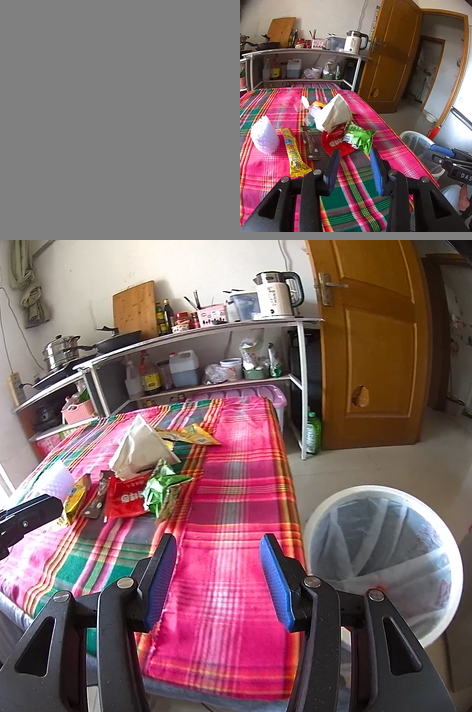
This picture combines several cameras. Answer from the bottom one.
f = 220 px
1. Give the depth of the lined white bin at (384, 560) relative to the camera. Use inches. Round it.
12 in
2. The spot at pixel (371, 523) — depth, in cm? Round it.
31 cm
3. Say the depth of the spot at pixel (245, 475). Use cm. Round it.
29 cm
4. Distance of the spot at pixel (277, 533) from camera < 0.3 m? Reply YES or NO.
YES
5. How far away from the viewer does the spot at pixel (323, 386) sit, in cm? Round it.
101 cm
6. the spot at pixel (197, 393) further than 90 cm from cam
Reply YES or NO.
YES
